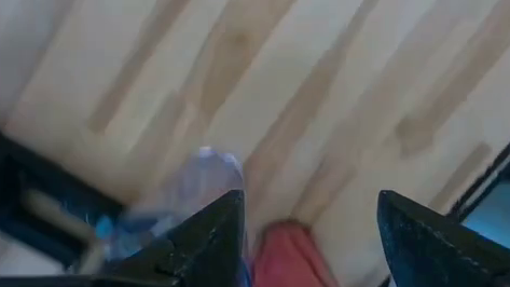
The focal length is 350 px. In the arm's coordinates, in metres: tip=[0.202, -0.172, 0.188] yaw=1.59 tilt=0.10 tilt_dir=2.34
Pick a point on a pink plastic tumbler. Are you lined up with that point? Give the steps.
Pink plastic tumbler: pixel (293, 276)
Spot straight below the gripper: (275, 101)
Gap right in the picture: about 0.007 m
Gap up in the picture: about -0.110 m
Picture right, in the arm's axes = (cos(yaw), sin(yaw)) = (cos(1.59), sin(1.59)) = (-0.019, 1.000)
Picture up, in the arm's axes = (-sin(yaw), cos(yaw)) = (-1.000, -0.019)
Move = gap right * picture right + gap up * picture up = 0.007 * (-0.019, 1.000) + (-0.110) * (-1.000, -0.019) = (0.110, 0.009) m
Goal = tip + move = (0.202, -0.172) + (0.110, 0.009) = (0.312, -0.163) m
Distance to move = sqrt(0.110^2 + 0.009^2) = 0.110 m
Lined up (within 0.02 m)? 0.110 >= 0.02, so no
